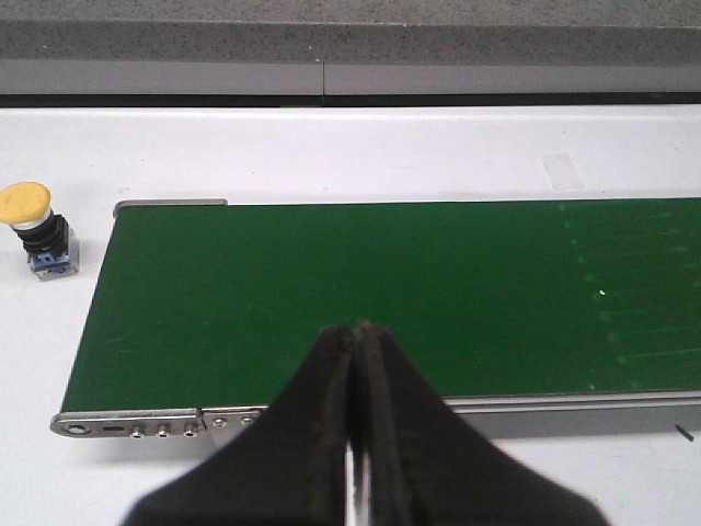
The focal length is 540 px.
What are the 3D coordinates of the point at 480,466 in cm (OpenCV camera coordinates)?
(1.5, 2.7, 6.4)

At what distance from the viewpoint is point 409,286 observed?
0.348 metres

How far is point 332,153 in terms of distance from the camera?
52.3 cm

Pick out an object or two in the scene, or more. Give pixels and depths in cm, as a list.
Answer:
- green belt (329,273): 35.3 cm
- yellow button (26,215): 37.1 cm

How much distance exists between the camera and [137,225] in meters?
0.373

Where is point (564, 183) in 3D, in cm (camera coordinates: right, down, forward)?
(20.1, -5.2, 51.0)

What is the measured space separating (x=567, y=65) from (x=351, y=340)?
1.713 feet

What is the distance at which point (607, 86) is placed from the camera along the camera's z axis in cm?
57.0

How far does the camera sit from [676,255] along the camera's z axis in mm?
370

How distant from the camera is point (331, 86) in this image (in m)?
0.555

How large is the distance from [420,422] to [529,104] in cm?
56.5

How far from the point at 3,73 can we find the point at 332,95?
1.053 ft

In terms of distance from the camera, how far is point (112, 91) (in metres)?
0.550

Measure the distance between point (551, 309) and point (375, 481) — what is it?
294 mm

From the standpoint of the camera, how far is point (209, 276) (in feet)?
1.146

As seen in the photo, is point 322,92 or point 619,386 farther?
point 322,92

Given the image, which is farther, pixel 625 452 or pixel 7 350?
pixel 7 350

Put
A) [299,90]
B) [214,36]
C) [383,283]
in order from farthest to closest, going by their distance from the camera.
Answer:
[299,90] > [214,36] > [383,283]
